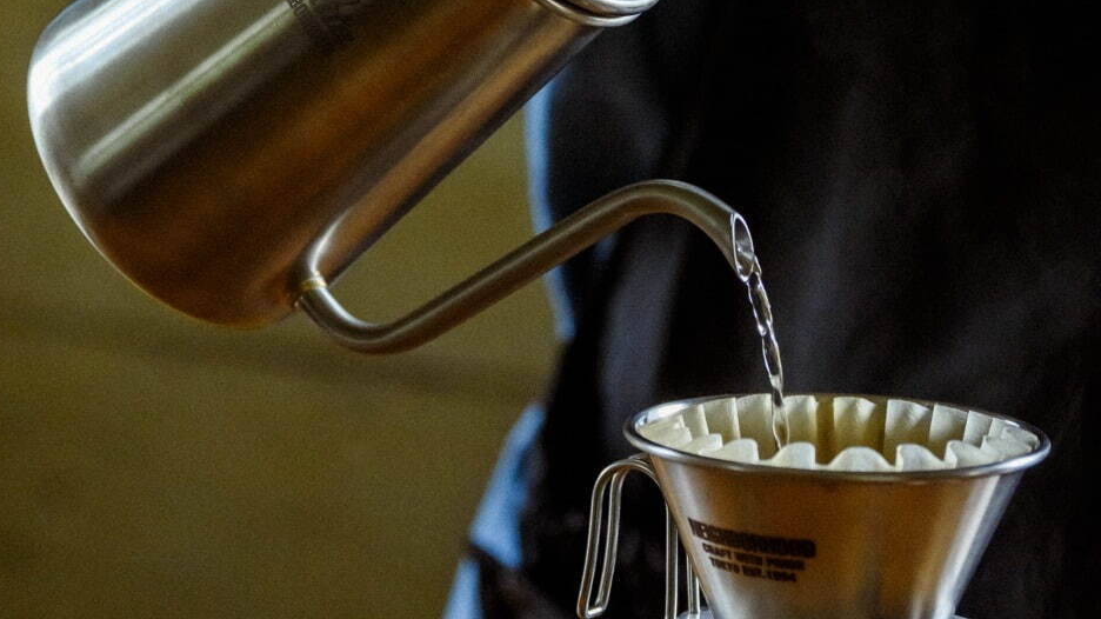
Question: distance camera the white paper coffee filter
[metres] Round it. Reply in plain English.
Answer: Roughly 0.88 m from the viewpoint.

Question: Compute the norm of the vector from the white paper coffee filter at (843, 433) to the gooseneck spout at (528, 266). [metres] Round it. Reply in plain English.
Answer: Roughly 0.10 m in a straight line.

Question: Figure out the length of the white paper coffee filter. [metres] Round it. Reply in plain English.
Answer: I make the white paper coffee filter about 0.11 m.

